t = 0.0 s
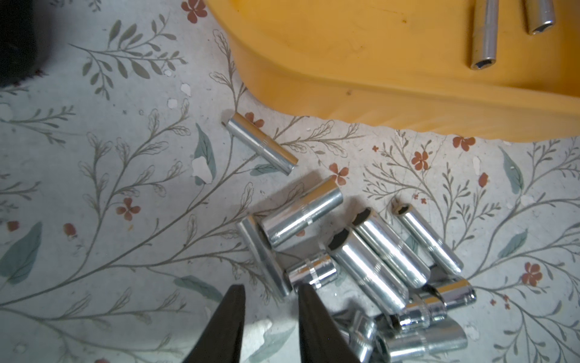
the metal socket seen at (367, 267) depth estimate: 4.3 in.
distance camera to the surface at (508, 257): 5.2 in.
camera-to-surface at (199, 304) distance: 4.6 in.
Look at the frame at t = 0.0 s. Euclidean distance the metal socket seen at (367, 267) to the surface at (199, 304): 3.8 in.
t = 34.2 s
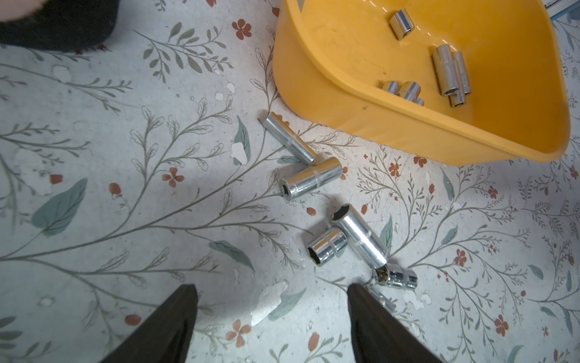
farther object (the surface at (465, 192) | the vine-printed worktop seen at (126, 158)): The surface at (465, 192).
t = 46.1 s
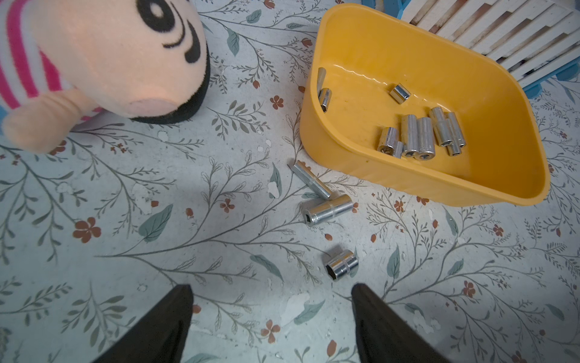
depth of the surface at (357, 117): 9.5 in.
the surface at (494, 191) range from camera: 6.7 in.
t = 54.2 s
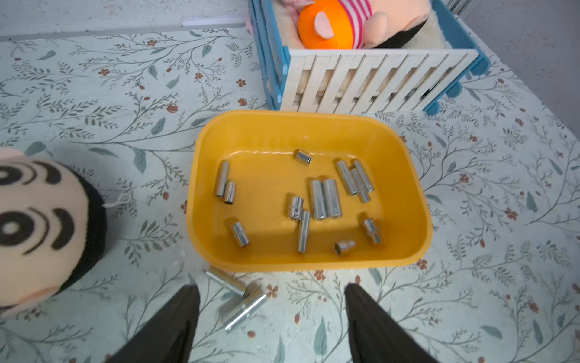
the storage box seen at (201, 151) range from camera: 8.4 in.
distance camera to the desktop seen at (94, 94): 11.5 in.
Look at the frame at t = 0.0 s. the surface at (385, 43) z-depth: 5.1 in.
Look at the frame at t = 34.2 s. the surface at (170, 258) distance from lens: 4.9 in.
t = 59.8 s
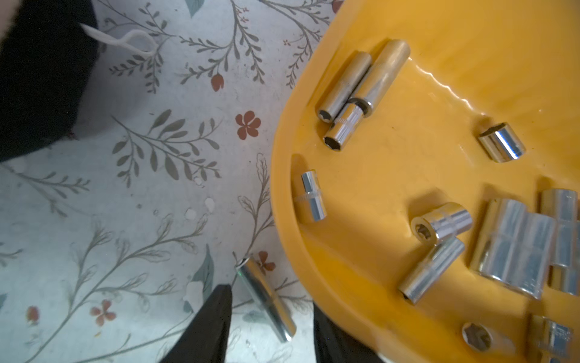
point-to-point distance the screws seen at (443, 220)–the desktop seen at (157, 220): 6.5 in.
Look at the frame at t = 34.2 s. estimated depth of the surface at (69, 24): 3.6 in.
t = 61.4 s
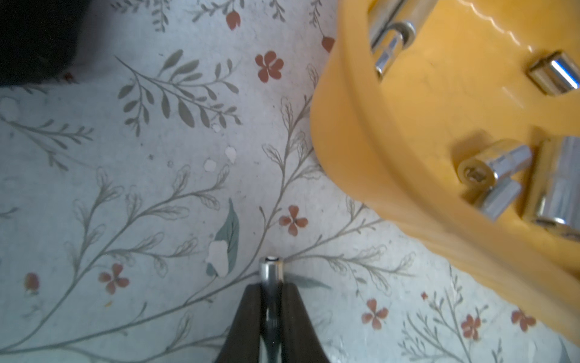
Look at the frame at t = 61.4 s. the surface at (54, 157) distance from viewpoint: 3.6 in.
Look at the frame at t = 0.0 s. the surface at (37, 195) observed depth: 4.5 in.
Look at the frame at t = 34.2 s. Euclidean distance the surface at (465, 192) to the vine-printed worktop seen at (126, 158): 11.6 in.
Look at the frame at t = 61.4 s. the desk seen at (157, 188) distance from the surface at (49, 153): 1.9 in.
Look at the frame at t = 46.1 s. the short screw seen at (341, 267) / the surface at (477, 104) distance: 10.9 in.
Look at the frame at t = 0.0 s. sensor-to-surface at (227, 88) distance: 5.1 in.
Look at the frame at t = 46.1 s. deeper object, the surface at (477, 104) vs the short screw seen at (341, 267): The surface at (477, 104).
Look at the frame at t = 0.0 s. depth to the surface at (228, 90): 5.1 in.
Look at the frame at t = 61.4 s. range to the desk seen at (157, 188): 3.7 in.
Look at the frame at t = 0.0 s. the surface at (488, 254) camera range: 5.2 in.
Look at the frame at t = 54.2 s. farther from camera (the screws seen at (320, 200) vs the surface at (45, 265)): The screws seen at (320, 200).
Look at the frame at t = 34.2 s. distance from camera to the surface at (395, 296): 3.3 in.
